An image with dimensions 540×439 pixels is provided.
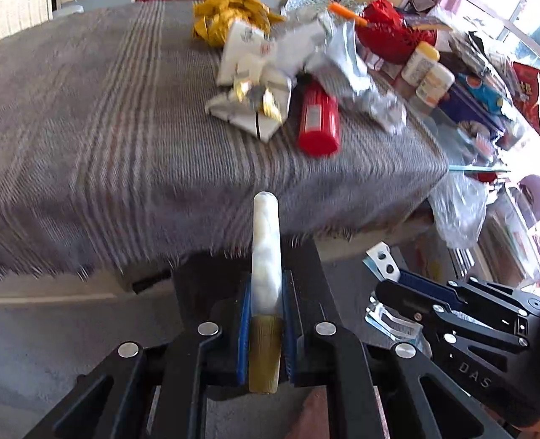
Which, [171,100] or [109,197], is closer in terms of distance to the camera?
[109,197]

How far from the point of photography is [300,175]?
0.673ft

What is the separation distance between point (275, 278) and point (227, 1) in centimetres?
31.9

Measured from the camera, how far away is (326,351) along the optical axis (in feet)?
0.235

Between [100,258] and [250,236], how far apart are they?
16.2 cm

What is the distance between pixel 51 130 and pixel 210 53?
0.680ft

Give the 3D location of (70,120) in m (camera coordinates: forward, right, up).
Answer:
(0.165, -0.175, 0.086)

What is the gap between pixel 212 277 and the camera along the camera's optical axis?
0.291 metres

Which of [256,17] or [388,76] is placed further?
[388,76]

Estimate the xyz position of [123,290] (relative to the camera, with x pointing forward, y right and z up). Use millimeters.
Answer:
(407, -267, -131)

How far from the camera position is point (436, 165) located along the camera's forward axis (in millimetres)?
278

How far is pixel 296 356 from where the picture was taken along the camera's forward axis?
2.76 inches

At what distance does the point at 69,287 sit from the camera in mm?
371

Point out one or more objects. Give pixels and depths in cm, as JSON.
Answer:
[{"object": "plaid-covered table", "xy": [78, 111], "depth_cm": 17.3}, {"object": "red basket", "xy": [387, 29], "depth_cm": 38.6}]

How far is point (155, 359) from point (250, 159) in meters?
0.155

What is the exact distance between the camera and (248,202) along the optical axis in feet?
0.704

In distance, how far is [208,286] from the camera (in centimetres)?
28.4

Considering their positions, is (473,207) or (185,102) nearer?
(185,102)
